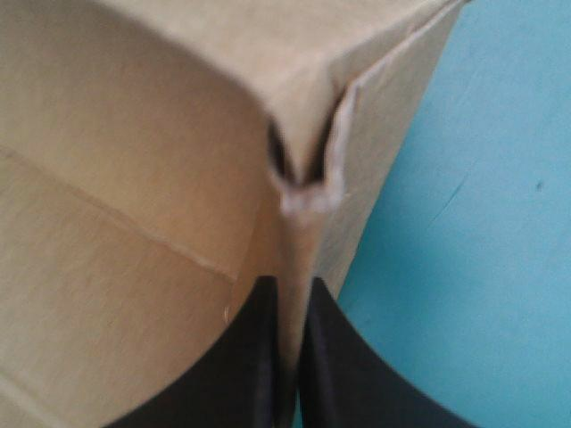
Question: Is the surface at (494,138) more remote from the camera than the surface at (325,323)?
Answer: yes

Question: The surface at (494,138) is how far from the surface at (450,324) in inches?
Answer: It comes to 3.7 inches.

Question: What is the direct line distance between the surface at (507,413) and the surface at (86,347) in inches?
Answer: About 8.5 inches.

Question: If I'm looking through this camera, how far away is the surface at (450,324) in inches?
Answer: 8.8 inches.

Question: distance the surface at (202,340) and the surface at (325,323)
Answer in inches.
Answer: Looks like 6.3 inches.

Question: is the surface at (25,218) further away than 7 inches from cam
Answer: yes

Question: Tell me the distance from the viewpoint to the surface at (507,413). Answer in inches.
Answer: About 8.5 inches.

